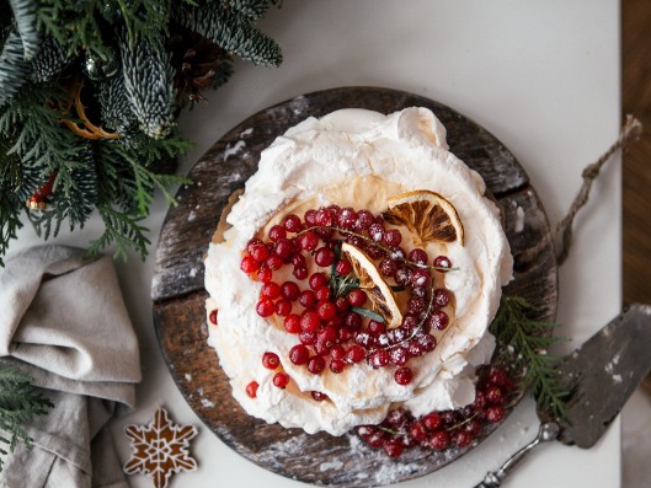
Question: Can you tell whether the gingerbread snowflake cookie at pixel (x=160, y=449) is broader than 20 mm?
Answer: yes

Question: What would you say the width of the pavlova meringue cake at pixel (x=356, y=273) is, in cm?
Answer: 19.6 cm

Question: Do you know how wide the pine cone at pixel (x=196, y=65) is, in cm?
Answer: 4.0 cm

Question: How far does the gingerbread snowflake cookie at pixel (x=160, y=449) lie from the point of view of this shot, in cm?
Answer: 73.4 cm

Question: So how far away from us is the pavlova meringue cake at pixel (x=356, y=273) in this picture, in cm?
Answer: 65.0 cm

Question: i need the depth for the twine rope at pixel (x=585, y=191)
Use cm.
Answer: 72.4 cm

